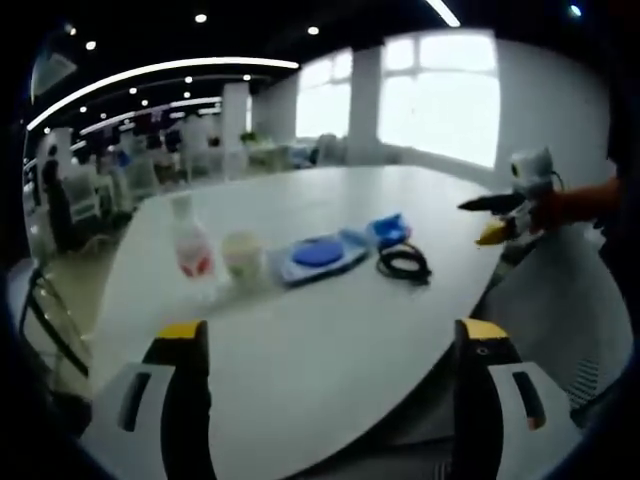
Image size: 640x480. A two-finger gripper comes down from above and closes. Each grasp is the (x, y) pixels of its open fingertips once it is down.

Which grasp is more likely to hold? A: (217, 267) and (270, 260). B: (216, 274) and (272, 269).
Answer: A

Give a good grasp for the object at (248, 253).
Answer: [[219, 261], [266, 253]]

